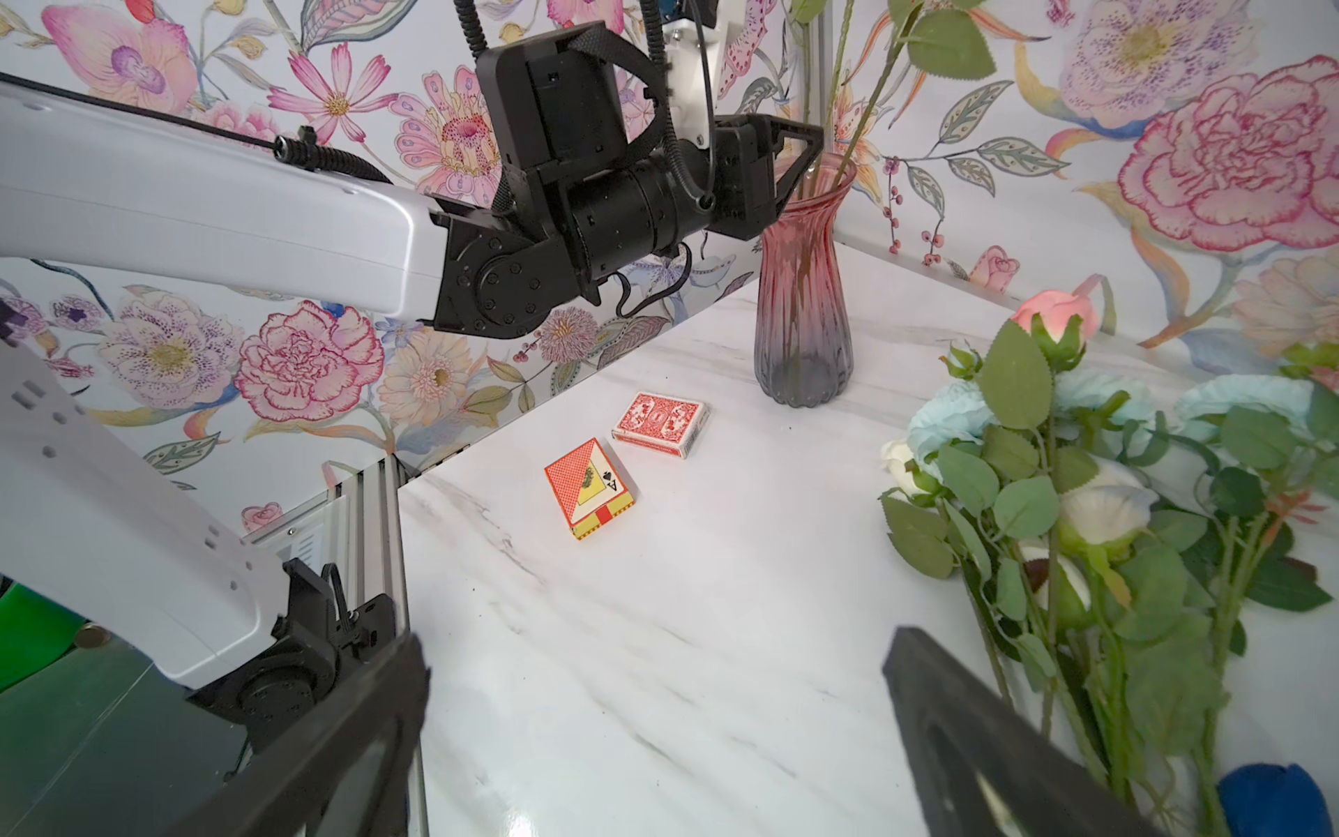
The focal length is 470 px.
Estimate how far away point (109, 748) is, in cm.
43.6
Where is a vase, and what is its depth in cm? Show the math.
Location: (802, 338)
Endpoints: (759, 279), (839, 280)
Apparent size = sqrt((839 - 759)^2 + (280 - 279)^2) = 80 px
Physical size ≈ 7.2 cm
Distance from the camera = focal length * physical size / apparent size = 470 * 7.2 / 80 = 42.3 cm
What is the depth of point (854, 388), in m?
0.510
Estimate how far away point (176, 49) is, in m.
0.389
